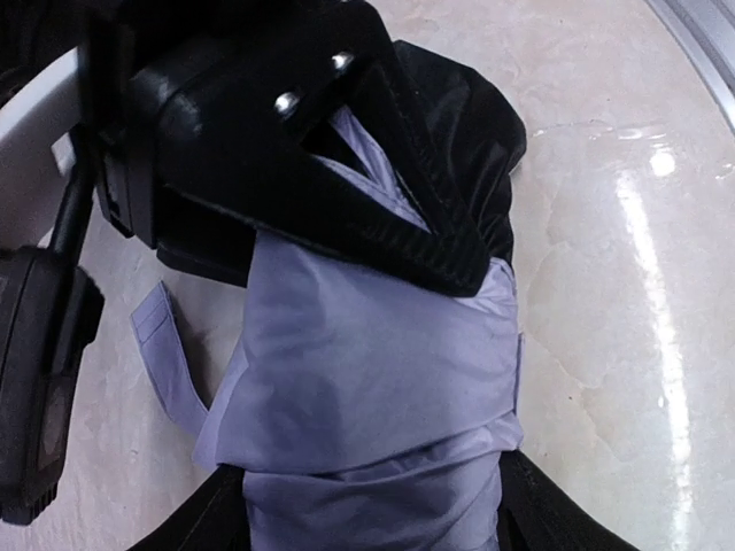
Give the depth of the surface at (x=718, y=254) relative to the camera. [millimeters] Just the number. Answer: 100
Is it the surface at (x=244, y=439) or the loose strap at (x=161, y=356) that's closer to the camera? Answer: surface at (x=244, y=439)
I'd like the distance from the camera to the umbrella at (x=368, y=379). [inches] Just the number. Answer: 3.3
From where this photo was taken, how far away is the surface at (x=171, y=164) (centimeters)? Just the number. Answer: 6.4
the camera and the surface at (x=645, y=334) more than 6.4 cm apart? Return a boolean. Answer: true
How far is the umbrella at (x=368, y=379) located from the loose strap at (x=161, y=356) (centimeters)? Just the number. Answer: 14.6
